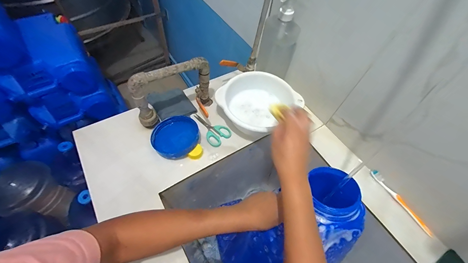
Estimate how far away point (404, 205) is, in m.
0.501
